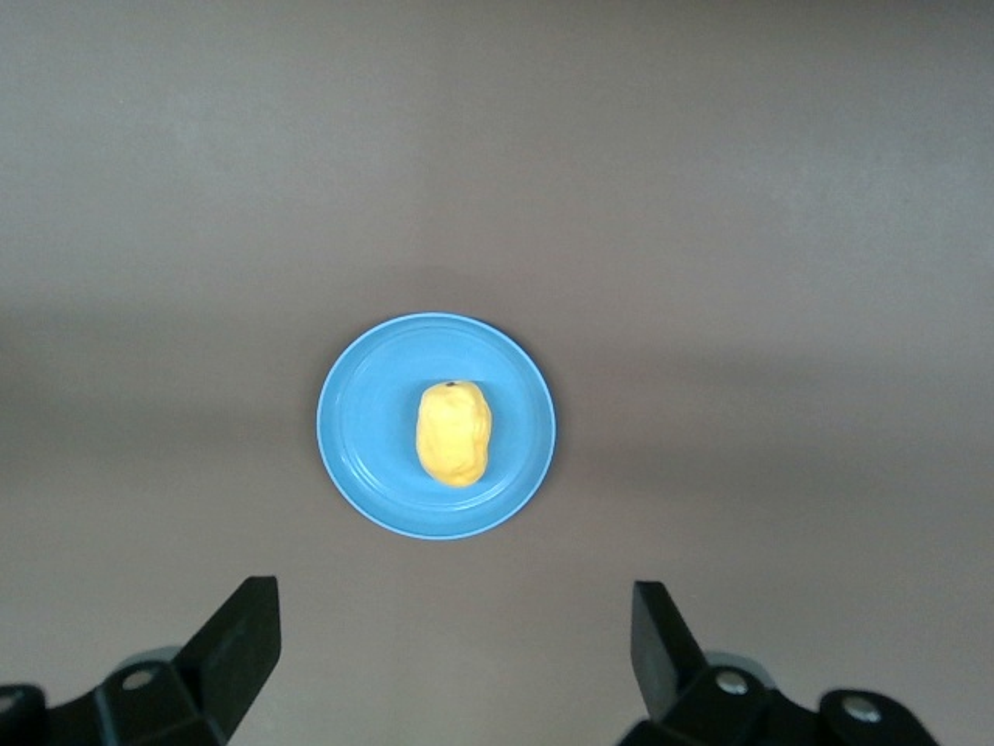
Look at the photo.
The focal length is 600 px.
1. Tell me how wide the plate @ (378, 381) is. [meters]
0.199
